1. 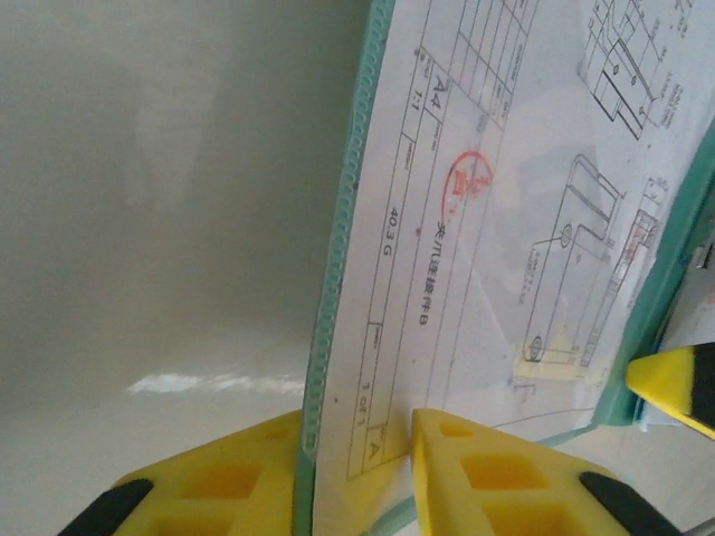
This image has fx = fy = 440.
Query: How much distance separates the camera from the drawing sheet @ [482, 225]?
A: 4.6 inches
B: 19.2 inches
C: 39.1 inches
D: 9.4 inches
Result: A
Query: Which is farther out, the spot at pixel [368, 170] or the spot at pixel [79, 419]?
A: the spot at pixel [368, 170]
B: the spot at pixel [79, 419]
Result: B
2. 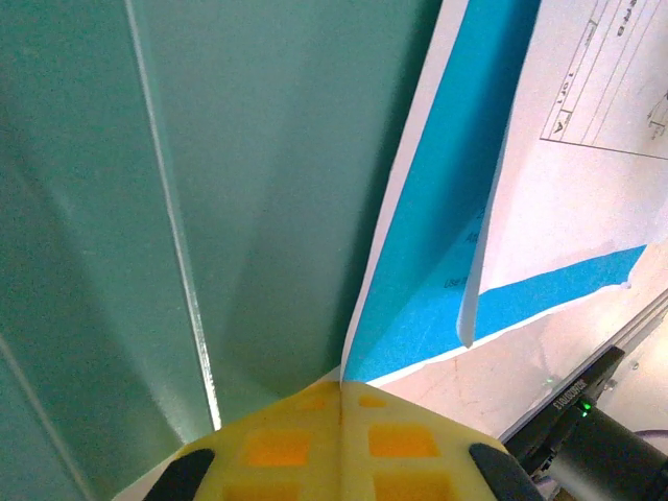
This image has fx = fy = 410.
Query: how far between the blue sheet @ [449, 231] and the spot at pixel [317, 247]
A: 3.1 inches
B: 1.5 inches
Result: B
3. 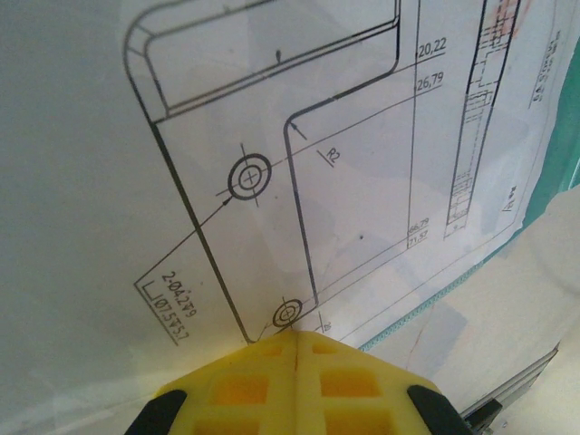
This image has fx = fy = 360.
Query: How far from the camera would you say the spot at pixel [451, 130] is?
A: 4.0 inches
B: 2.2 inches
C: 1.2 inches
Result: A
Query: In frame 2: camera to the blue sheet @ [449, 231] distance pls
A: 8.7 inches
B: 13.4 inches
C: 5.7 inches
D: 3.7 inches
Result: D
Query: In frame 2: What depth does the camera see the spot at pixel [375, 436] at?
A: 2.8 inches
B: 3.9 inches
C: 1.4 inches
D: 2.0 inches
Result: A
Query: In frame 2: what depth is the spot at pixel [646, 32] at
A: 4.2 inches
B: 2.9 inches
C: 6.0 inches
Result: A
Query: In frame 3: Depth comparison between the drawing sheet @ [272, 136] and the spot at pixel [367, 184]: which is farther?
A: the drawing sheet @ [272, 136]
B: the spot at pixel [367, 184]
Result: B
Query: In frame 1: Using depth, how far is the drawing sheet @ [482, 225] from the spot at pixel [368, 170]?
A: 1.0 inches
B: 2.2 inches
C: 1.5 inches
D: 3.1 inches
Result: B
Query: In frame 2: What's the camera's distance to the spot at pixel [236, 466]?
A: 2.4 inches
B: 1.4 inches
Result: A
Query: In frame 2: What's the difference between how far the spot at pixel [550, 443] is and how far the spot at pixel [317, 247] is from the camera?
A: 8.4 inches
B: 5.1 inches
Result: A
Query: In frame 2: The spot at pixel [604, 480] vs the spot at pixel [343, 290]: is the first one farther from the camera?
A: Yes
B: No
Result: A
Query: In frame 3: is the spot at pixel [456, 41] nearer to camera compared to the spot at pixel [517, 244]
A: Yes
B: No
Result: A
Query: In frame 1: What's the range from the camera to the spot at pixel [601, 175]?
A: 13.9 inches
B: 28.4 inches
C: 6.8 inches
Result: C
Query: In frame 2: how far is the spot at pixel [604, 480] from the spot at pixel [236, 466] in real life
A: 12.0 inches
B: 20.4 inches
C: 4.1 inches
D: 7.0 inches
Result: A
